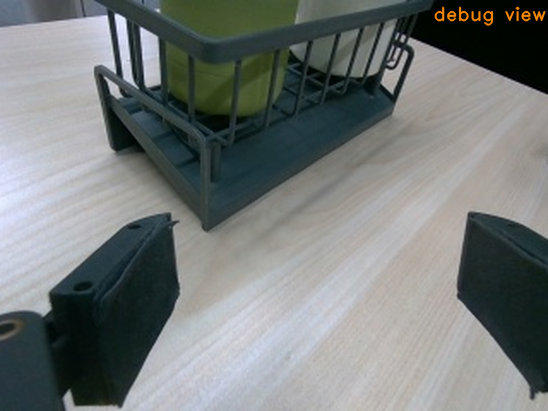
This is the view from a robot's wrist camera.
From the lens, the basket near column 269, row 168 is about 0.236 m away.
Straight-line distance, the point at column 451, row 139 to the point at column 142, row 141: 0.265 m.
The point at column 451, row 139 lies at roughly 0.332 m from the camera.
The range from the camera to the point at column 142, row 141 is 0.217 m.
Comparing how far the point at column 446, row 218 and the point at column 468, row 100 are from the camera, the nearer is the point at column 446, row 218.
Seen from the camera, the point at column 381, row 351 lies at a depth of 0.172 m.
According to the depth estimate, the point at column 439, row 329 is 0.185 m from the camera.
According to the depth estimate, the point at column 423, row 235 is 0.234 m from the camera.
